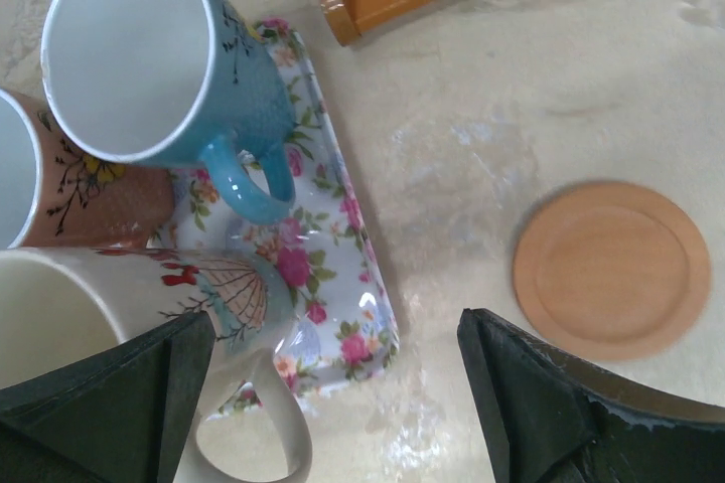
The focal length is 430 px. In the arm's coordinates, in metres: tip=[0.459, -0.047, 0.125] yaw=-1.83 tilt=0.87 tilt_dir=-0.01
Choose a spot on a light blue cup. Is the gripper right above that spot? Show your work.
Light blue cup: at (167, 95)
Where the gripper would land: (396, 289)
Offset right in the picture ≈ -0.111 m
Offset up in the picture ≈ 0.103 m
Picture right, in the arm's axes = (cos(yaw), sin(yaw)) = (cos(-1.83), sin(-1.83)) = (-0.256, -0.967)
Picture up, in the arm's axes = (-sin(yaw), cos(yaw)) = (0.967, -0.256)
Move = offset right · picture right + offset up · picture up = -0.111 · (-0.256, -0.967) + 0.103 · (0.967, -0.256) = (0.128, 0.081) m
Target = tip + move = (0.459, -0.047) + (0.128, 0.081) = (0.587, 0.034) m
Distance to move = √(0.128² + 0.081²) = 0.151 m
Lined up (within 0.02 m)? 0.151 ≥ 0.02, so no
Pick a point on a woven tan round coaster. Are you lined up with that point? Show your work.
Woven tan round coaster: at (612, 271)
Where the gripper would land: (396, 289)
Offset right in the picture ≈ 0.110 m
Offset up in the picture ≈ 0.014 m
Picture right, in the arm's axes = (cos(yaw), sin(yaw)) = (cos(-1.83), sin(-1.83)) = (-0.256, -0.967)
Picture up, in the arm's axes = (-sin(yaw), cos(yaw)) = (0.967, -0.256)
Move = offset right · picture right + offset up · picture up = 0.110 · (-0.256, -0.967) + 0.014 · (0.967, -0.256) = (-0.015, -0.110) m
Target = tip + move = (0.459, -0.047) + (-0.015, -0.110) = (0.444, -0.157) m
Distance to move = √((-0.015)² + (-0.110)²) = 0.111 m
Lined up (within 0.02 m)? 0.111 ≥ 0.02, so no
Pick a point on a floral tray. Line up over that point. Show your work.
Floral tray: at (319, 251)
Where the gripper would land: (396, 289)
Offset right in the picture ≈ -0.046 m
Offset up in the picture ≈ 0.022 m
Picture right, in the arm's axes = (cos(yaw), sin(yaw)) = (cos(-1.83), sin(-1.83)) = (-0.256, -0.967)
Picture up, in the arm's axes = (-sin(yaw), cos(yaw)) = (0.967, -0.256)
Move = offset right · picture right + offset up · picture up = -0.046 · (-0.256, -0.967) + 0.022 · (0.967, -0.256) = (0.033, 0.039) m
Target = tip + move = (0.459, -0.047) + (0.033, 0.039) = (0.492, -0.008) m
Distance to move = √(0.033² + 0.039²) = 0.051 m
Lined up before the move (within 0.02 m)? 0.051 ≥ 0.02, so no
